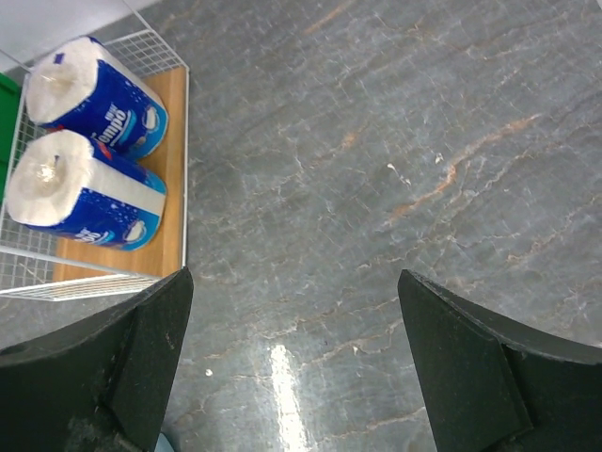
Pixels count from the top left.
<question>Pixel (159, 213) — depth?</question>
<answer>roughly 42.8 cm</answer>
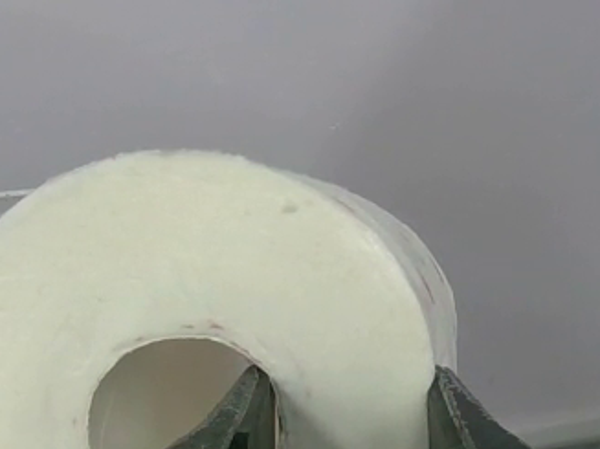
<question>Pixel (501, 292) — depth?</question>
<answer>roughly 65.4 cm</answer>
